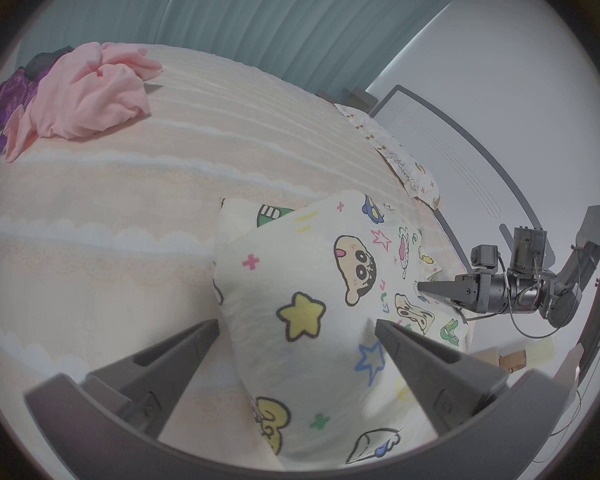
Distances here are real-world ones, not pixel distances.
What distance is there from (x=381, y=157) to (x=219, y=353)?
799 mm

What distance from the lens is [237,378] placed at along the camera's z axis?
0.071 meters

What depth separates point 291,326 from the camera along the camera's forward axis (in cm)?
6.8

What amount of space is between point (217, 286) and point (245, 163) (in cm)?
13.5

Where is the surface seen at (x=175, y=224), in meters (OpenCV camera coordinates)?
(-0.082, -0.010, 0.096)

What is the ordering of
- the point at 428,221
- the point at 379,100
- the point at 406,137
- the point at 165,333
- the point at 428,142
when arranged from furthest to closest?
the point at 379,100 → the point at 406,137 → the point at 428,142 → the point at 428,221 → the point at 165,333

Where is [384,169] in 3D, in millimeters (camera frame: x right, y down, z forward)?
(304, -251, 547)

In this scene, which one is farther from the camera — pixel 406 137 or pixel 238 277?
pixel 406 137

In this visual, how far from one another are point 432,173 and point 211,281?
1148mm

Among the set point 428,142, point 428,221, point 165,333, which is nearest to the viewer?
point 165,333

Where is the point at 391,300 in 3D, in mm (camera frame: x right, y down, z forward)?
(76, 50, 126)

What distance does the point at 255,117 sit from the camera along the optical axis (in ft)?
0.800

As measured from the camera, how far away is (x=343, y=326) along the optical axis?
0.080m

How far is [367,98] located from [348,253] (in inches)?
64.12

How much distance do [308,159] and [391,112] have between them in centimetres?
127.8

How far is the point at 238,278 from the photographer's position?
7.9 centimetres

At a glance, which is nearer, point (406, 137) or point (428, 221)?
point (428, 221)

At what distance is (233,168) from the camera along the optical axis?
151 mm

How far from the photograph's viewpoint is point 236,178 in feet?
0.479

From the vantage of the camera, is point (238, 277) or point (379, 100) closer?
point (238, 277)

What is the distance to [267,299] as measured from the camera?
74 mm

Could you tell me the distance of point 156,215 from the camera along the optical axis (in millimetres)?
91

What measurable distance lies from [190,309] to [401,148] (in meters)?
0.890
